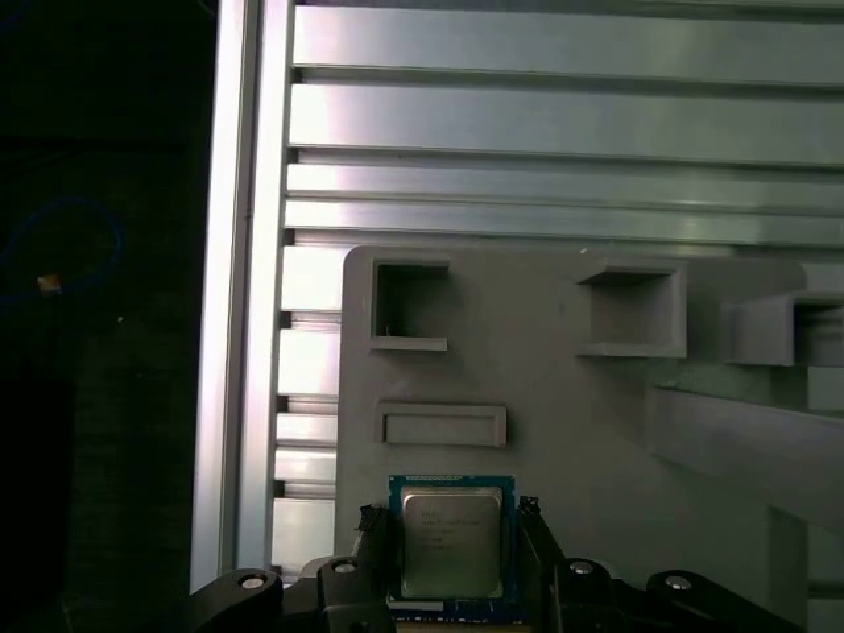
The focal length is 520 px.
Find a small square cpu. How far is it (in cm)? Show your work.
Location: (452, 517)
Edges: (451, 478), (451, 599)
Span in pixels = 599 - 478 = 121 px
Actual span: about 3.2 cm
Depth = focal length * actual span / span in pixels = 520 * 3.2 / 121 = 13.8 cm
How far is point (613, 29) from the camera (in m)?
0.254
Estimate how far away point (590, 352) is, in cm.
21.8
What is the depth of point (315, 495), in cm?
24.6
